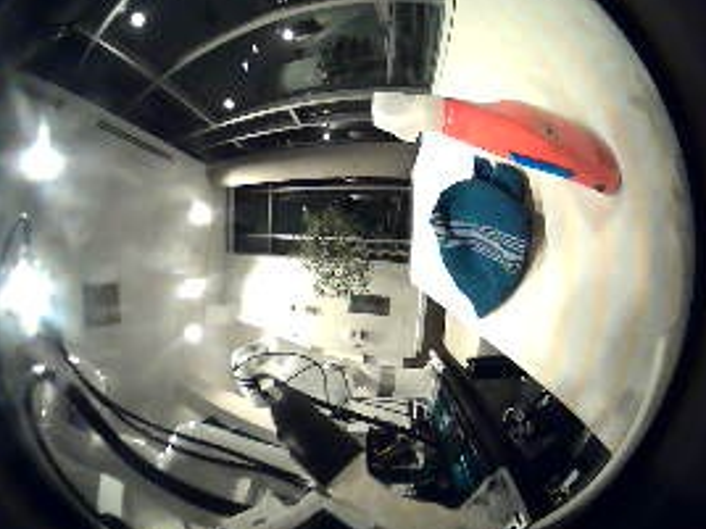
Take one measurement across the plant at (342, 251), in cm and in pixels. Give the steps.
Physical size ≈ 90.0 cm
Endpoints: (302, 258), (367, 247)
Size in the image = √((367 - 302)² + (258 - 247)²) = 66 px
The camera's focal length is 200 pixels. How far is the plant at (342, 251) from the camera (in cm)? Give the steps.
Depth = focal length × physical size / size in the image = 200 × 90.0 / 66 = 272.7 cm
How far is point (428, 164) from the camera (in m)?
1.017
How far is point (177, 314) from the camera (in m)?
2.781
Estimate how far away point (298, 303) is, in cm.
349.9
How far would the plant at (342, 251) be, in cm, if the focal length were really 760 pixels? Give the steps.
Depth = focal length × physical size / size in the image = 760 × 90.0 / 66 = 1036.4 cm
